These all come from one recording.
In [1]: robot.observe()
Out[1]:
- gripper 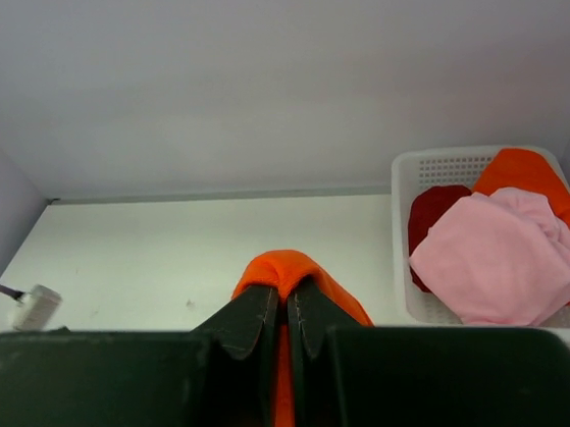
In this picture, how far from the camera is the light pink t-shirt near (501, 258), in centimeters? 54
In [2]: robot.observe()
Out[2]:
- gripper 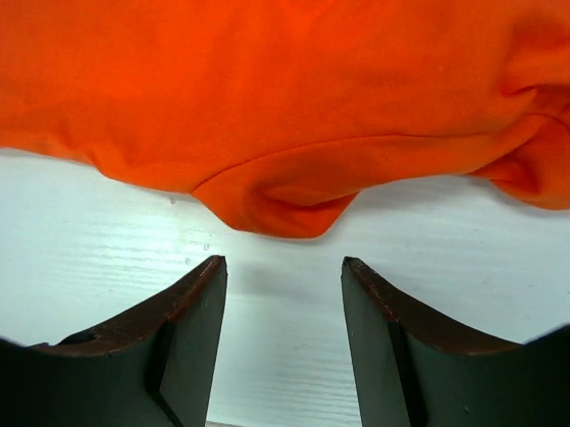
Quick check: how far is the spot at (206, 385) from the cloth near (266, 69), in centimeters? 11
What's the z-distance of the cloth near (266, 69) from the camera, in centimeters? 14
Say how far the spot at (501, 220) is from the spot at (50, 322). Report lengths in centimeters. 21
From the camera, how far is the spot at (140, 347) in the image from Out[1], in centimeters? 4
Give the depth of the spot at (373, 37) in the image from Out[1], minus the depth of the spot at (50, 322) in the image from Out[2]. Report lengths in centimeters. 42
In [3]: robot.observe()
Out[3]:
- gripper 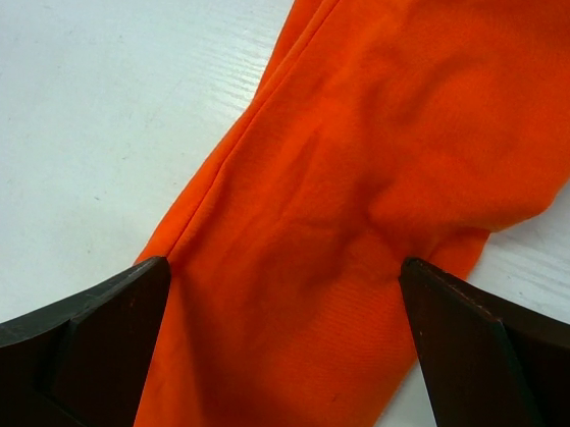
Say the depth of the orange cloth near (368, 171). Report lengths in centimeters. 14
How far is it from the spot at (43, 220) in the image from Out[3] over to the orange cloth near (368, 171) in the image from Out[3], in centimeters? 17
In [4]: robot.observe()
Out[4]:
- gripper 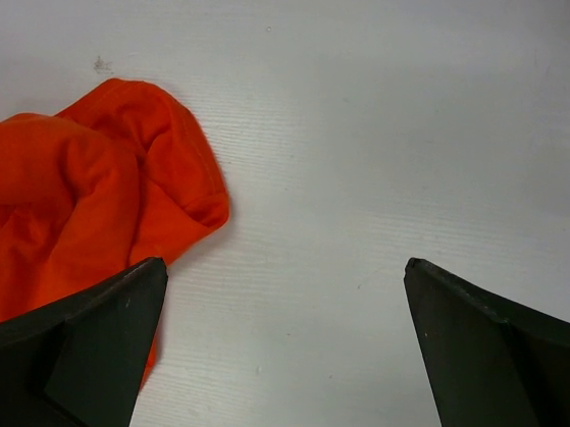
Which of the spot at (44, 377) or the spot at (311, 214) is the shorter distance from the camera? spot at (44, 377)
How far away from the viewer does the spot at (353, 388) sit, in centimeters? 29
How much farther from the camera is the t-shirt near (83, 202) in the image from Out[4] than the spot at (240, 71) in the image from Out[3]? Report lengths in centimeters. 9
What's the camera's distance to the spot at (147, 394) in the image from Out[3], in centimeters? 16
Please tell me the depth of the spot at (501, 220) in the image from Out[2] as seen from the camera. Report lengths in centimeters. 17
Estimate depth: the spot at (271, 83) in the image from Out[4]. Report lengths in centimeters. 31
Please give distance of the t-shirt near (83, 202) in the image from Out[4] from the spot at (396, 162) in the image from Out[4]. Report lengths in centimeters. 23
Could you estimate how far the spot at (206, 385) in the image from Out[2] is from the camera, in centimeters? 12
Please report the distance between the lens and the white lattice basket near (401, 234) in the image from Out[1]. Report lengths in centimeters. 63
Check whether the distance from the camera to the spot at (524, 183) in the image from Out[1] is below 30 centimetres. no
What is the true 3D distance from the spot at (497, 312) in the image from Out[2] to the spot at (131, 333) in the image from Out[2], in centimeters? 16
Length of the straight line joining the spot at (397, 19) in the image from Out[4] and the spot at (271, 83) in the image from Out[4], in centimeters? 11
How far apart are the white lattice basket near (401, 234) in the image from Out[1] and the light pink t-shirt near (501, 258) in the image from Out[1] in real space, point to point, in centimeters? 14
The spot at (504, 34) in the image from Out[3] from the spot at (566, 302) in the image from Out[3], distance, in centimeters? 10
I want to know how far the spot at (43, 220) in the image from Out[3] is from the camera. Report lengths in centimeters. 21
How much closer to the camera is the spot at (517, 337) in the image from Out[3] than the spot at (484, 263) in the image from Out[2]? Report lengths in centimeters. 10
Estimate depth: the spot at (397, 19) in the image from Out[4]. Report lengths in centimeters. 31
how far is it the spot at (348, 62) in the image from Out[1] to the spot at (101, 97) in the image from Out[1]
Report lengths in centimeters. 47
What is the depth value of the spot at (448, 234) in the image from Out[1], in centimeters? 59
